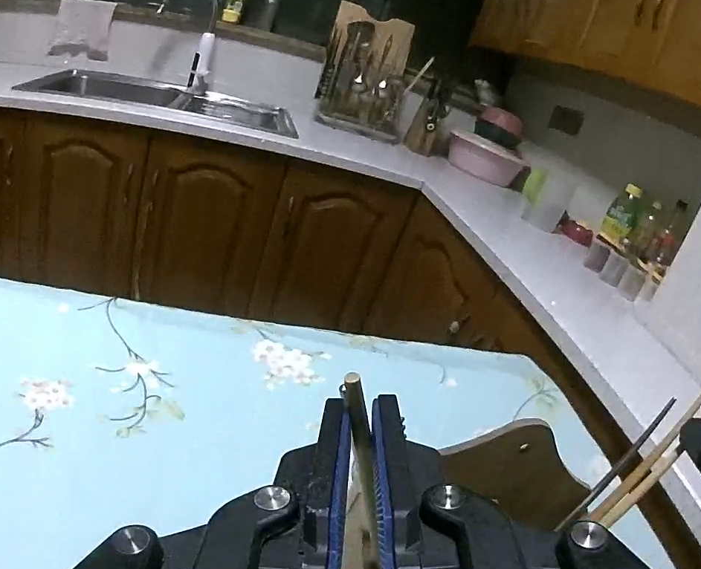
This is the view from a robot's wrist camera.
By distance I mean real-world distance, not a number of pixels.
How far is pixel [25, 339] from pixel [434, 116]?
Best guess: 142.6cm.
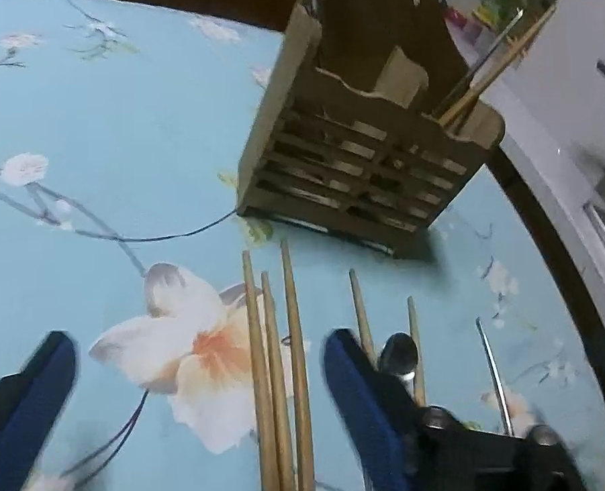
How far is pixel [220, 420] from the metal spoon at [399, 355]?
Best guess: 12.0cm.
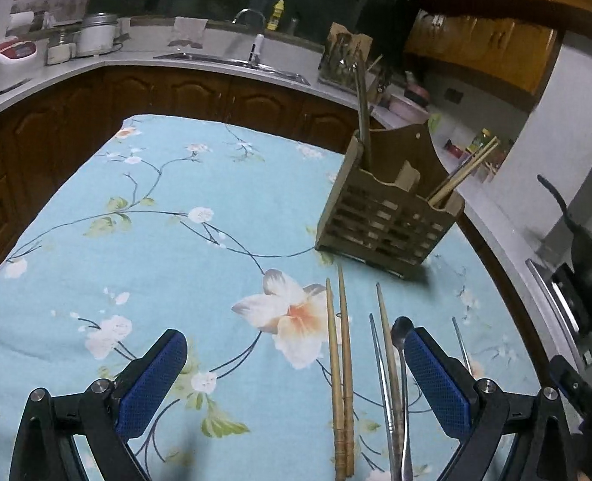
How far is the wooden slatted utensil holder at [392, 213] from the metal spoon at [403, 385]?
Best guess: 18.7cm.
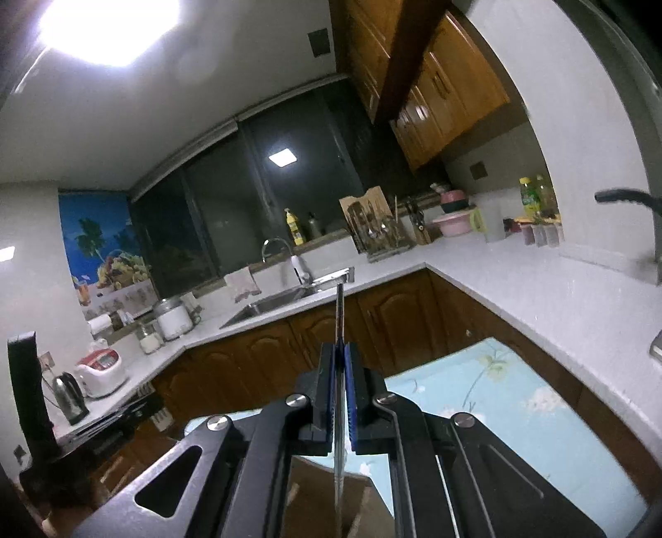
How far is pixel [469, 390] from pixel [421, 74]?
Best guess: 116.3cm.
